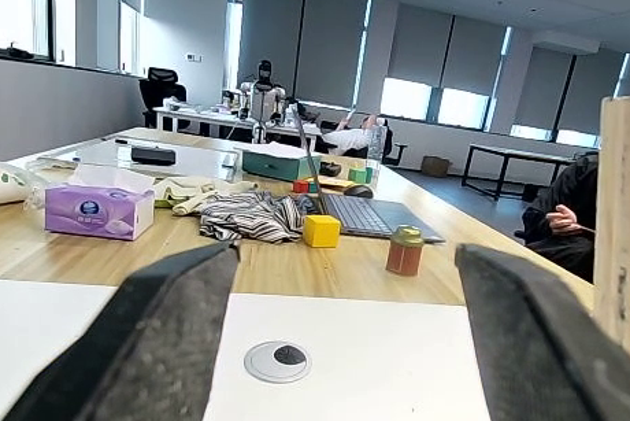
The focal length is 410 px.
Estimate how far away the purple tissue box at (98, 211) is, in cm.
58.1
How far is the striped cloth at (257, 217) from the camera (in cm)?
68.5
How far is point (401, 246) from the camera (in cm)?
61.3
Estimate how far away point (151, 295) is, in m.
0.066
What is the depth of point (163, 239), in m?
0.613
